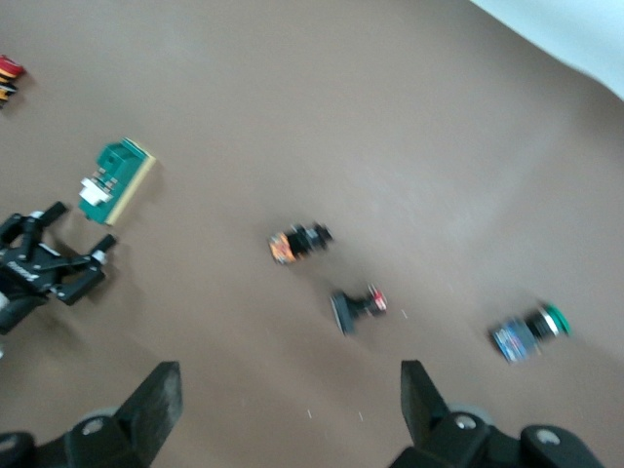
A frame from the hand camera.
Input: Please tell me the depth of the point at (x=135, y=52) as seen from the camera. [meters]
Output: 0.544 meters, roughly.
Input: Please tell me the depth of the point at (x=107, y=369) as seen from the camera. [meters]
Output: 0.555 meters, roughly.
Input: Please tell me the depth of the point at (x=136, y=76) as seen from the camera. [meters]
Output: 0.544 meters, roughly.
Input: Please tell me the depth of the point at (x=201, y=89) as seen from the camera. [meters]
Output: 0.526 meters, roughly.
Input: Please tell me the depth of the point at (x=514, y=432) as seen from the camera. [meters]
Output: 0.454 meters, roughly.
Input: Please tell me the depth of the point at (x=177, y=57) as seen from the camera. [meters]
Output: 0.532 meters, roughly.
